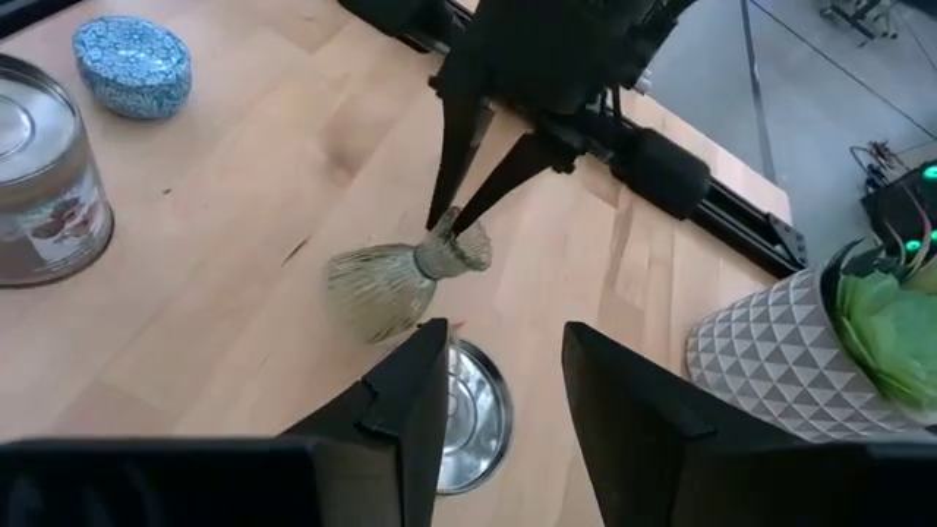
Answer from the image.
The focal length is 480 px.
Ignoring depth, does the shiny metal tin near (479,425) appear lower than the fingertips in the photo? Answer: yes
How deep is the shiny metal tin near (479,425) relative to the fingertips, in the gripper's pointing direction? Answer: 8.6 centimeters
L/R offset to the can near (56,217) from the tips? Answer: left by 20.0 centimeters
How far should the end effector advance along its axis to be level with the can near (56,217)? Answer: 11.6 centimeters
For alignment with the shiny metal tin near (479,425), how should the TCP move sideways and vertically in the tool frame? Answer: left by 0.4 centimeters, down by 9.4 centimeters
